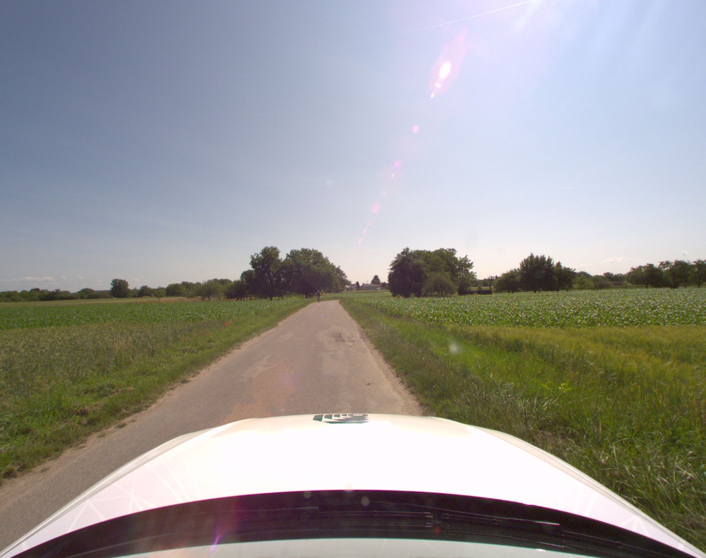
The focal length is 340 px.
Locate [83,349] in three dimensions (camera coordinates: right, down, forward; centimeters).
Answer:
(-604, 154, 717)

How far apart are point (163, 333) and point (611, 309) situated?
25.9 metres

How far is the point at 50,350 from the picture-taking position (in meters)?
6.84

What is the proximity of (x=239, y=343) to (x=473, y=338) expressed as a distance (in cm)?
665

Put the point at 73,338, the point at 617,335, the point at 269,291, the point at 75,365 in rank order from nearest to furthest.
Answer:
the point at 75,365, the point at 73,338, the point at 617,335, the point at 269,291

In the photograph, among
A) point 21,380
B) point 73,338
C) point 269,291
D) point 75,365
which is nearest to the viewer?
point 21,380

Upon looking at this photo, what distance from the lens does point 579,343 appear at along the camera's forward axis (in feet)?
25.0

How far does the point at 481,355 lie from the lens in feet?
23.0

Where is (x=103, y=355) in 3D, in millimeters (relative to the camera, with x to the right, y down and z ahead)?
(-5382, 1629, 6920)

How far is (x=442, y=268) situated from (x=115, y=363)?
225ft

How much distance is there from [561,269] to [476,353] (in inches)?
3385

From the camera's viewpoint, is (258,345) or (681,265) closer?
(258,345)

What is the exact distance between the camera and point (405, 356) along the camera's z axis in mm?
6671

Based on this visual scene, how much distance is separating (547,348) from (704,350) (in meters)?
3.36

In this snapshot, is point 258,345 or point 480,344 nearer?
point 480,344

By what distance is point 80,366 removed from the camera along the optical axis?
599 cm

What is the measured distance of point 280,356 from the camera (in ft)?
25.0

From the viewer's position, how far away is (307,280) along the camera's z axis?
76107 mm

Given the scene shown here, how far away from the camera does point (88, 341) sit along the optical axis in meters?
7.83

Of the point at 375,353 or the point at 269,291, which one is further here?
the point at 269,291

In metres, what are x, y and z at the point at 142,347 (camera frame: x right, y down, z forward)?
(-5.46, 1.75, 8.36)

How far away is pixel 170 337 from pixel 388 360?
6920 mm

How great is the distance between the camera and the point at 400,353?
22.4ft
